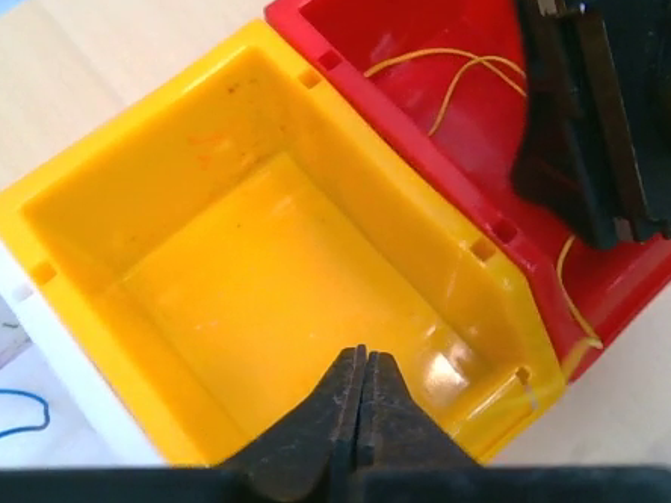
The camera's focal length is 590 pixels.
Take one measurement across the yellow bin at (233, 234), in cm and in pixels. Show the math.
Physical size ≈ 12.7 cm
Edge pixels: (130, 410), (429, 187)
Size in the image = sqrt((429 - 130)^2 + (410 - 187)^2) = 373 px
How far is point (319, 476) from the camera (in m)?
0.072
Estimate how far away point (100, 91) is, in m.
0.294
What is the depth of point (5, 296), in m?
0.198
